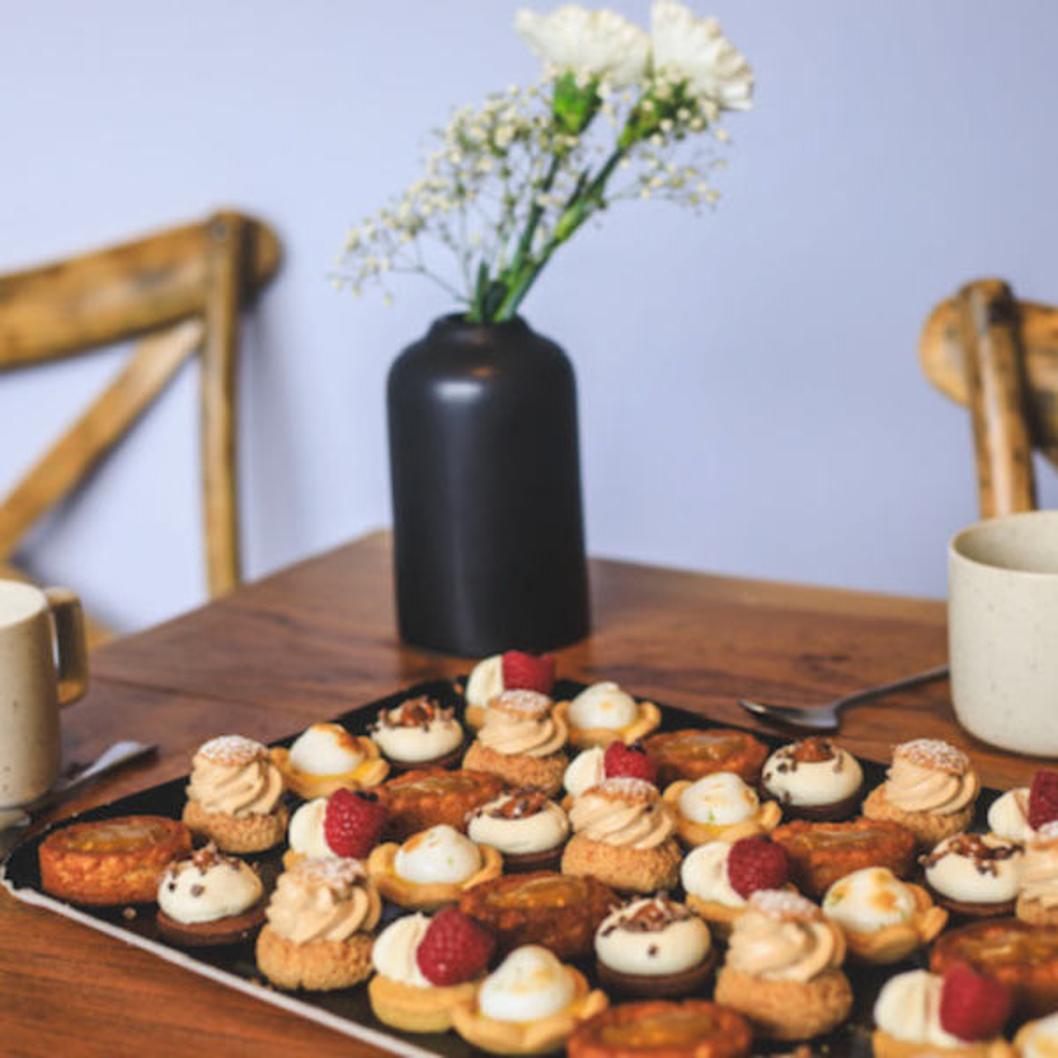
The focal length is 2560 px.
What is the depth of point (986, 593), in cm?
89.8
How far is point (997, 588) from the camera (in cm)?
89.3
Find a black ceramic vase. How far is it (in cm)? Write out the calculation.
Position in the image: (487, 492)
Edge pixels: (473, 323), (494, 651)
Apparent span = √((494 − 473)² + (651 − 323)²) = 329 px
Real span ≈ 13.2 cm
Distance = focal length × real span / apparent span = 2560 × 13.2 / 329 = 102.7 cm
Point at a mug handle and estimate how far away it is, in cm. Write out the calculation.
Position in the image: (69, 644)
Edge pixels: (62, 588), (74, 700)
Apparent span = √((74 − 62)² + (700 − 588)²) = 113 px
Real span ≈ 4.1 cm
Distance = focal length × real span / apparent span = 2560 × 4.1 / 113 = 92.9 cm
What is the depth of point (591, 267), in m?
1.38
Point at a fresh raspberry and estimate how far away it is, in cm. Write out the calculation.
Position in the image: (454, 947)
Edge pixels: (425, 977), (476, 923)
Apparent span = √((476 − 425)² + (977 − 923)²) = 74 px
Real span ≈ 2.2 cm
Distance = focal length × real span / apparent span = 2560 × 2.2 / 74 = 76.1 cm
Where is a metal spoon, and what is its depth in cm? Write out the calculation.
Position in the image: (834, 707)
Edge pixels: (746, 711), (947, 672)
Apparent span = √((947 − 746)² + (711 − 672)²) = 205 px
Real span ≈ 7.6 cm
Distance = focal length × real span / apparent span = 2560 × 7.6 / 205 = 94.9 cm
